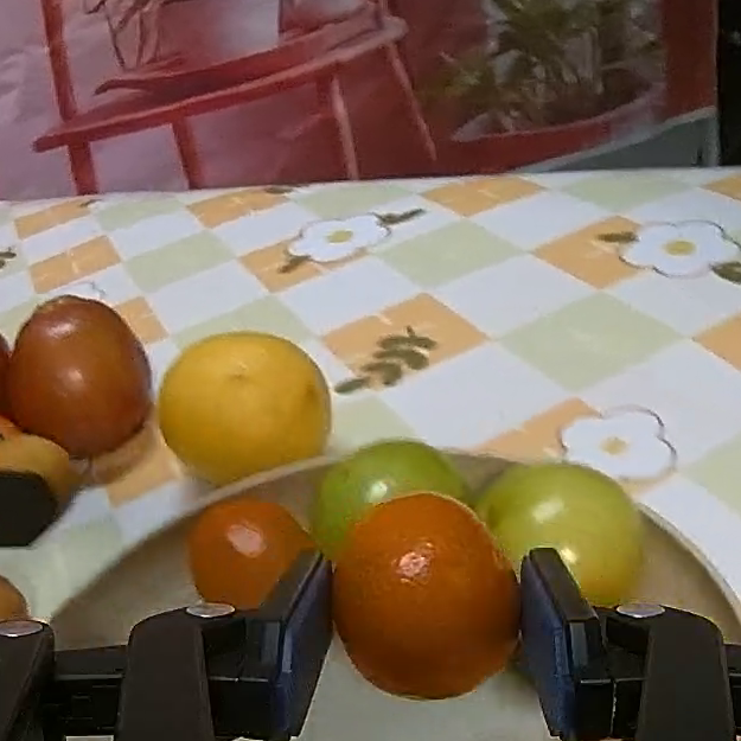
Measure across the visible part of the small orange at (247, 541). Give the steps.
True size ≈ 3.5 cm
Endpoints: (198, 594), (281, 506)
Size in pixels = √((281 - 198)² + (594 - 506)²) = 121 px
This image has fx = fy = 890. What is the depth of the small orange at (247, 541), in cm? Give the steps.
Distance = focal length · true size / size in pixels = 890 · 3.5 / 121 = 25.7 cm
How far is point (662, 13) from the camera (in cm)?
118.7
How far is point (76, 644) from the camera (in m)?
0.234
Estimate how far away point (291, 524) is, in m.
0.248
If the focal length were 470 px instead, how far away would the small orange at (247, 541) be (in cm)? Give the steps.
Distance = focal length · true size / size in pixels = 470 · 3.5 / 121 = 13.6 cm
